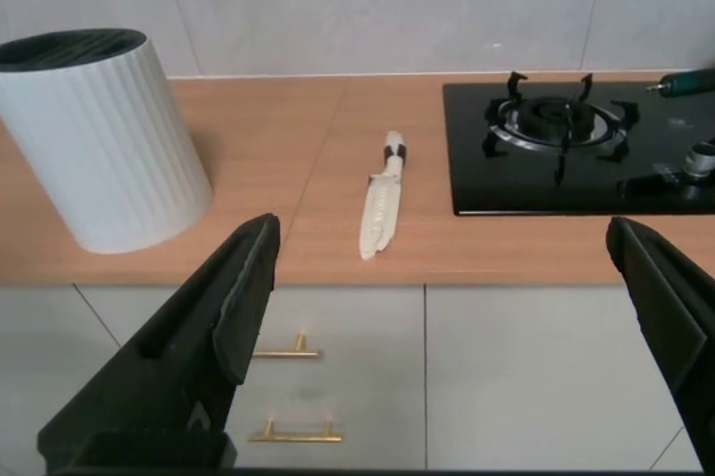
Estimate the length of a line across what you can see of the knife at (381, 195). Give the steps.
Actual size ≈ 4.2 cm
Edges: (367, 193), (400, 198)
Apparent size = √((400 - 367)² + (198 - 193)²) = 33 px
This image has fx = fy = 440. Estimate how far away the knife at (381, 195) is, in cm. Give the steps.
Depth = focal length × actual size / apparent size = 440 × 4.2 / 33 = 56.0 cm
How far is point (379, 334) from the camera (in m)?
0.58
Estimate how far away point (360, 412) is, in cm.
74.7
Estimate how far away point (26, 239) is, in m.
0.50
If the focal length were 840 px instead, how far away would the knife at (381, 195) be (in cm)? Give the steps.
Depth = focal length × actual size / apparent size = 840 × 4.2 / 33 = 106.9 cm
